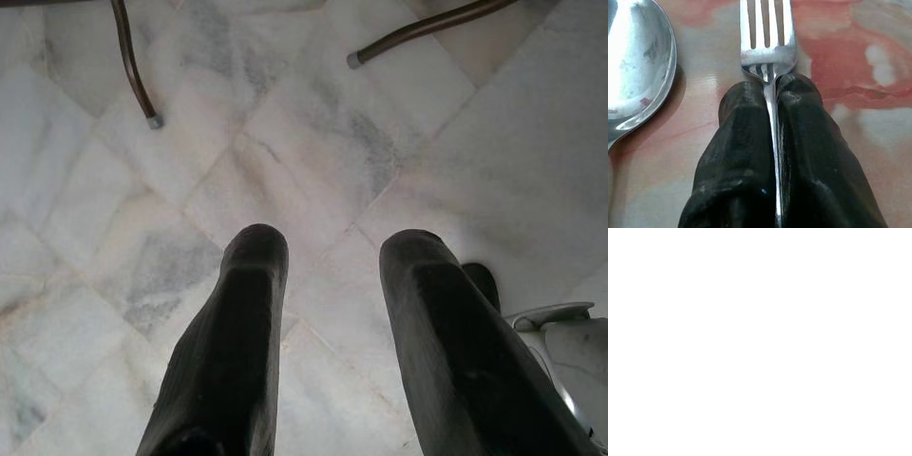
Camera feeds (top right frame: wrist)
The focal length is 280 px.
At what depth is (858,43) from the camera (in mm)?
133

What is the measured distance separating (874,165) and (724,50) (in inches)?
2.94

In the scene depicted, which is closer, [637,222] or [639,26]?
[637,222]

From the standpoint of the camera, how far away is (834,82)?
0.390 ft

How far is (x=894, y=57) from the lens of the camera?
0.423 ft

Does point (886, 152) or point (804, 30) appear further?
point (804, 30)

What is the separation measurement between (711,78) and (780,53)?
36 mm

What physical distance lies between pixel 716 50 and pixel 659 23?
25mm

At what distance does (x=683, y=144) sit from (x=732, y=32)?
2.26 inches

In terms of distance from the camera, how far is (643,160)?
0.305 feet

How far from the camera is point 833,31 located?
0.14 metres

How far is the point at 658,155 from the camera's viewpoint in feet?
0.31

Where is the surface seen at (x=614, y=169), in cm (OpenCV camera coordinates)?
(-4.7, 1.8, 9.1)

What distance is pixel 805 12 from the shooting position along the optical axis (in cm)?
14.1

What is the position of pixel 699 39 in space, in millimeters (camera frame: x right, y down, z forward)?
(-26, -32, 121)

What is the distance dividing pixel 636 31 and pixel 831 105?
8.3 cm

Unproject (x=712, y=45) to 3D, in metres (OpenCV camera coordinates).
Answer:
(-0.020, -0.030, 0.120)

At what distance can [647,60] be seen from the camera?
107 millimetres

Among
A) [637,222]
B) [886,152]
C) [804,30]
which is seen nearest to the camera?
[637,222]

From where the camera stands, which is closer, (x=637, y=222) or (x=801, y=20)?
(x=637, y=222)

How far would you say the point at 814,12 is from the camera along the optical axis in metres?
0.14

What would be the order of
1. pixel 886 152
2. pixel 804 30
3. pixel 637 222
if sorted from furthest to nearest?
pixel 804 30 > pixel 886 152 > pixel 637 222

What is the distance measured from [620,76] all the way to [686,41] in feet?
0.10
